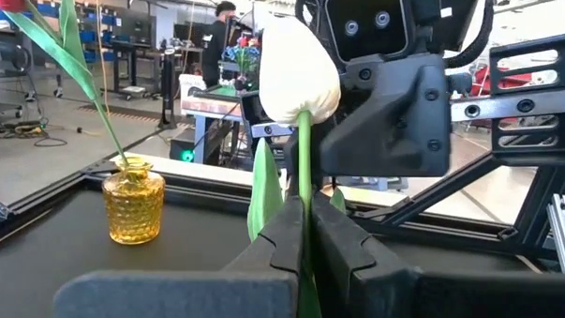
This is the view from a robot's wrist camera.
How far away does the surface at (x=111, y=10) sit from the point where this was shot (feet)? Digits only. 14.8
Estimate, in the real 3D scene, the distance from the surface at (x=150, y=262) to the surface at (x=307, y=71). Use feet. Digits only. 1.1
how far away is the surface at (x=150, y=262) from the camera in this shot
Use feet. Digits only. 1.2
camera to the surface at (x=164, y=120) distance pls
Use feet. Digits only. 12.7
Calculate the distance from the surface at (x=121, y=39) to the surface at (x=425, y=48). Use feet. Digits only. 17.8
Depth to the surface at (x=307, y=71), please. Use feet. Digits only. 0.4
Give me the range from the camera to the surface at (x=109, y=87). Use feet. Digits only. 15.5
